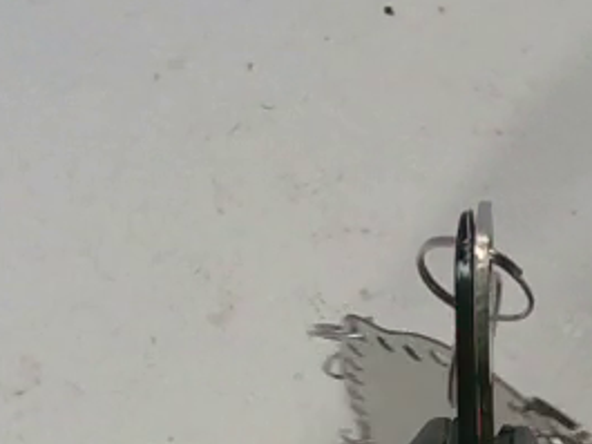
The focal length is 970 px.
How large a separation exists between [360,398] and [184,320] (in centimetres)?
8.5

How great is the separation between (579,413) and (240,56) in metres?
0.258

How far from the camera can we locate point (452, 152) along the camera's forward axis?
1.551 feet

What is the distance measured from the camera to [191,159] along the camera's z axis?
0.487m

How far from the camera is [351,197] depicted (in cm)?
46.3

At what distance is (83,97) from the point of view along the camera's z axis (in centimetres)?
51.8

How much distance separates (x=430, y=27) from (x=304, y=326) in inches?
7.56

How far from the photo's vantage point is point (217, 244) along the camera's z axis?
0.456m

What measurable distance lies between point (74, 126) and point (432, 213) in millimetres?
179

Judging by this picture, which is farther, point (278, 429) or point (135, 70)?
point (135, 70)

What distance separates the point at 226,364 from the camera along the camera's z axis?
418mm

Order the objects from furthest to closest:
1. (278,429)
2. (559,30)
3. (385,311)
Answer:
(559,30)
(385,311)
(278,429)

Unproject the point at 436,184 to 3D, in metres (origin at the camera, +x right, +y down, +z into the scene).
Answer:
(0.067, -0.018, 0.463)

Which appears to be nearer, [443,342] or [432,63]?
[443,342]

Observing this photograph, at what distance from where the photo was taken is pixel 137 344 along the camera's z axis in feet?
1.409

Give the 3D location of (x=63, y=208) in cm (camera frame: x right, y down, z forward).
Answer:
(-10.2, -0.5, 47.7)

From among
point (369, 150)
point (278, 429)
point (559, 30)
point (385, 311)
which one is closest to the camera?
point (278, 429)

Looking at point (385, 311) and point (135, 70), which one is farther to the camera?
point (135, 70)

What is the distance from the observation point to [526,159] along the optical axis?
1.528ft

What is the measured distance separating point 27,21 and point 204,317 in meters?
0.210

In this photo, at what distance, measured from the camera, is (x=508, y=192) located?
456mm

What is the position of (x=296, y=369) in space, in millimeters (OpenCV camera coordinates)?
(1, 62, 412)

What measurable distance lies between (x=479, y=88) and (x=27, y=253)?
0.745 feet
